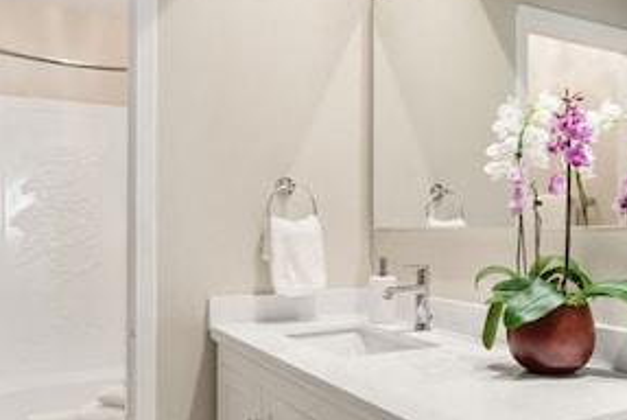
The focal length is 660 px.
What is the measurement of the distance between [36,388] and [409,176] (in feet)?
7.53

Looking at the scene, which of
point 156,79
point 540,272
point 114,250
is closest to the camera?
point 540,272

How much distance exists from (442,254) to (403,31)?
723 mm

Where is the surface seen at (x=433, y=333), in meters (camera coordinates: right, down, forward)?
(0.34, 0.34, 1.78)

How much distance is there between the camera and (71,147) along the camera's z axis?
3.55 meters

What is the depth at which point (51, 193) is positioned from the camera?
138 inches

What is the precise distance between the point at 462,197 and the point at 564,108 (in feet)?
1.65

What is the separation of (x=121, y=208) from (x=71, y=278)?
44cm

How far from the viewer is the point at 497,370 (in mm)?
1299

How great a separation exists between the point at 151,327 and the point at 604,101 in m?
1.31

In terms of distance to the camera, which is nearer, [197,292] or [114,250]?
[197,292]

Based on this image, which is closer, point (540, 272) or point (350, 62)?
point (540, 272)

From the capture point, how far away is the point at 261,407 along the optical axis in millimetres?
1571

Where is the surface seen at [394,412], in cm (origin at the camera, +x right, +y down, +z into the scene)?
(13, 31, 100)

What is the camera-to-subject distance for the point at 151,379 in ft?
6.13

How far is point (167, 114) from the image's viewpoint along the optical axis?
191 centimetres

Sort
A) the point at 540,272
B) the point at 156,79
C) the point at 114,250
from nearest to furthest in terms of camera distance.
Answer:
the point at 540,272
the point at 156,79
the point at 114,250

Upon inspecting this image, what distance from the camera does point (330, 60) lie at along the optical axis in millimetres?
2148

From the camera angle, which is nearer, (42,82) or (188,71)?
(188,71)

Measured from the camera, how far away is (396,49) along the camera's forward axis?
210cm

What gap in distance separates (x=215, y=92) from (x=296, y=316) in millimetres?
712

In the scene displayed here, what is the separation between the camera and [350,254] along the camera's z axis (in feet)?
7.18

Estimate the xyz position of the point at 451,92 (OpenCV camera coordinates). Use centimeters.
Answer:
(41, -34, 189)
